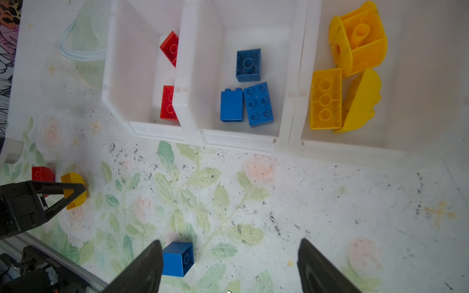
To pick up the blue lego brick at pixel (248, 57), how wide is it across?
~32 millimeters.
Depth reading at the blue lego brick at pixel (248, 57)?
~222 millimeters.
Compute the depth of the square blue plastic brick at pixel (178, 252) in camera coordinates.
~240 millimeters.
